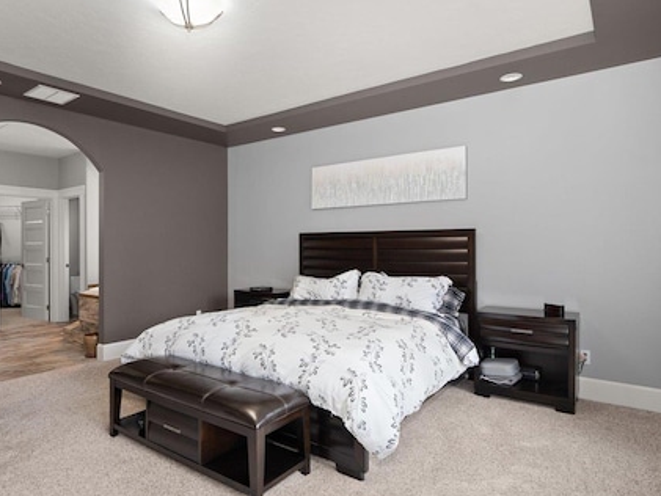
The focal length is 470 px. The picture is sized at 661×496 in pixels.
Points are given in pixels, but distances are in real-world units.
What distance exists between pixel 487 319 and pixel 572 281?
0.74m

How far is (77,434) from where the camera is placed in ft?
9.35

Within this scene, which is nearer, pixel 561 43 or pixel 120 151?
pixel 561 43

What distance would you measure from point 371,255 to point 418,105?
1503 millimetres

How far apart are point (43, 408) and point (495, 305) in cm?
369

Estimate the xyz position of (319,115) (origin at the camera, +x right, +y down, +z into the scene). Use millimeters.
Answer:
(-125, -1355, 4759)

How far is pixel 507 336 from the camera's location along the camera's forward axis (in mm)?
3659

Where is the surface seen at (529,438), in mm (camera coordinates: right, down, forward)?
(1217, 1176, 2977)

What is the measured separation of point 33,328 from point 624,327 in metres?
7.12

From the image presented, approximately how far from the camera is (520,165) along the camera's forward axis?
4039mm

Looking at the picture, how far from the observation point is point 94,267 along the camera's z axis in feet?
22.8

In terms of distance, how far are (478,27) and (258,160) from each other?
3301mm

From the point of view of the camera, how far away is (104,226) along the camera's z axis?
466 cm

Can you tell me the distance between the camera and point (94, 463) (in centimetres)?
247

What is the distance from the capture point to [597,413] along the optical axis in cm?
343

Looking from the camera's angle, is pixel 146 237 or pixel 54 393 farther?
pixel 146 237

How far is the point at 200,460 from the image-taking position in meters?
2.38

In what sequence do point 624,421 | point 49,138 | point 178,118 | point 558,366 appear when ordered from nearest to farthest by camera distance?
point 624,421, point 558,366, point 178,118, point 49,138

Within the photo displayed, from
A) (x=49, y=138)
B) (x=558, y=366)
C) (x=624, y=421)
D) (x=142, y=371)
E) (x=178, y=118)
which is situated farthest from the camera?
(x=49, y=138)

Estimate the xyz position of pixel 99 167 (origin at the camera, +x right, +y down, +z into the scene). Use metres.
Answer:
(-2.39, -0.83, 4.64)

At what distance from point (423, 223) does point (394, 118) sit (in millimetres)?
1096

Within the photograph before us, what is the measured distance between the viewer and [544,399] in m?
3.51

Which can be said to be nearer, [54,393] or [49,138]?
[54,393]
